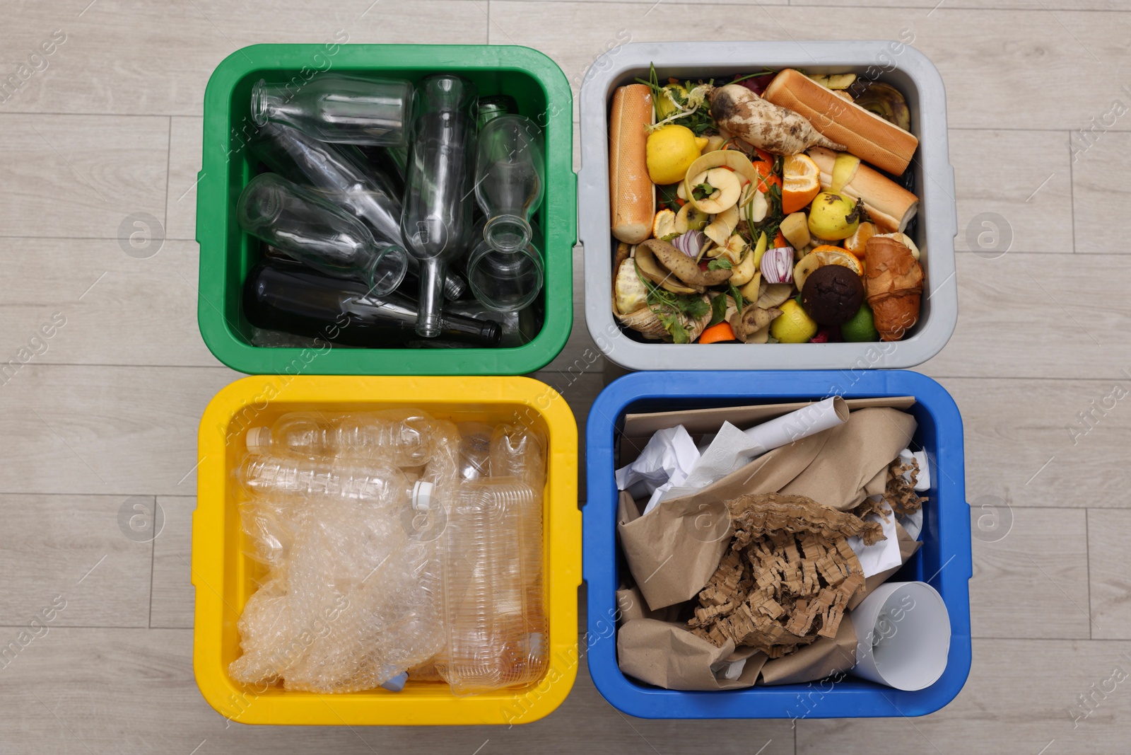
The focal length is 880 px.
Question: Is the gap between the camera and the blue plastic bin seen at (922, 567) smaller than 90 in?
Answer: yes

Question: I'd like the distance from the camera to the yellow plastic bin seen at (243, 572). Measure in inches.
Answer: 37.7

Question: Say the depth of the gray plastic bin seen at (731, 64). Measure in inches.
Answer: 38.3

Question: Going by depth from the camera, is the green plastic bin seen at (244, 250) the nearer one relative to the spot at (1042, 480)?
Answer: yes

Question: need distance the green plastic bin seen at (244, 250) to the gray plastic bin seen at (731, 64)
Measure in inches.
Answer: 22.8

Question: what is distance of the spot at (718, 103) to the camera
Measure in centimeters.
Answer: 95.9

